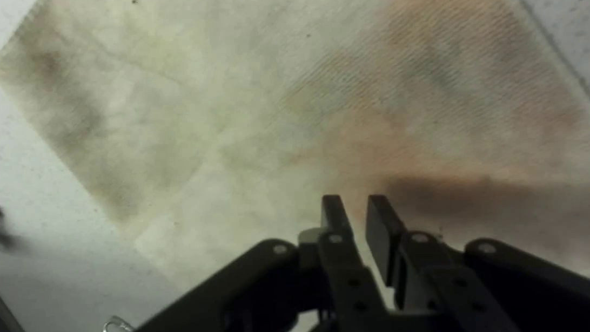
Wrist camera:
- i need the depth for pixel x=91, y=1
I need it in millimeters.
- Somewhere near 219 mm.
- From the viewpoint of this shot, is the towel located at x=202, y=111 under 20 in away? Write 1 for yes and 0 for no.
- 1
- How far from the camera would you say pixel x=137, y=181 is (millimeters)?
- Approximately 281 mm.
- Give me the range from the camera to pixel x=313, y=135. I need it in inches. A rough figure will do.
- I'd estimate 8 in.
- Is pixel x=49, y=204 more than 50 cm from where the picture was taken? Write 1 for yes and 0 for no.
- 0
